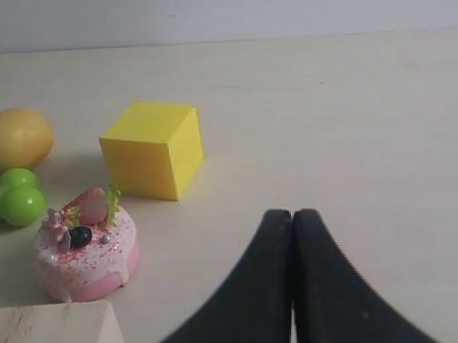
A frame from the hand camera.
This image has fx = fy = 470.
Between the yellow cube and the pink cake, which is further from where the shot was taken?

yellow cube

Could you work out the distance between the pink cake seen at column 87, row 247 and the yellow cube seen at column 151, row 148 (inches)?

3.5

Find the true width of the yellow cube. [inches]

3.5

